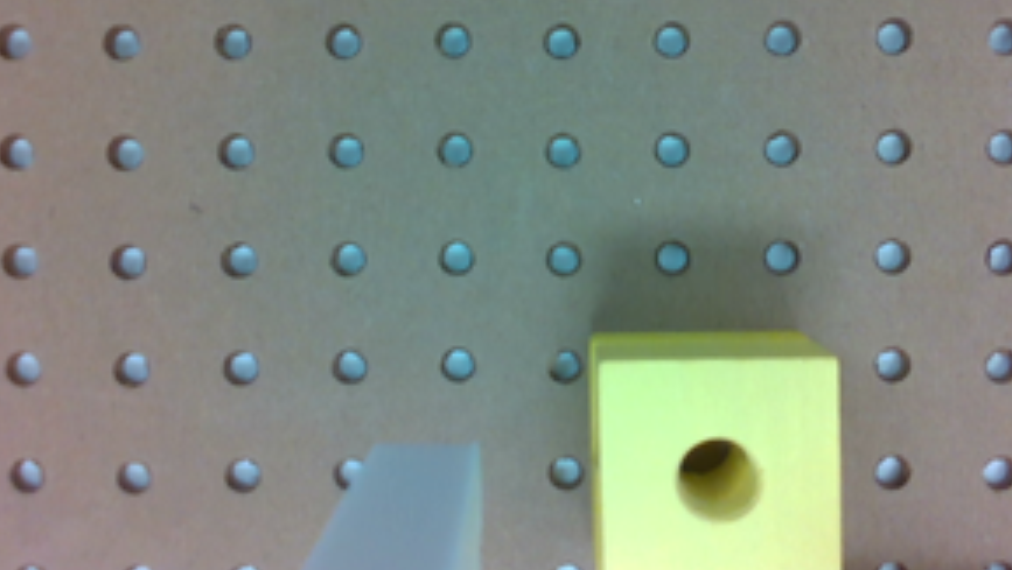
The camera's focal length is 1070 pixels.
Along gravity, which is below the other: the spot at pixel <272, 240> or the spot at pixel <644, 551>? the spot at pixel <272, 240>
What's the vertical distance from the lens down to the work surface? 24.9 cm
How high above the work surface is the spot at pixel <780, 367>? 3.1 cm
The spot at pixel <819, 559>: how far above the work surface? 3.1 cm
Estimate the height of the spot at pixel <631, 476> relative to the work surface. 3.1 cm
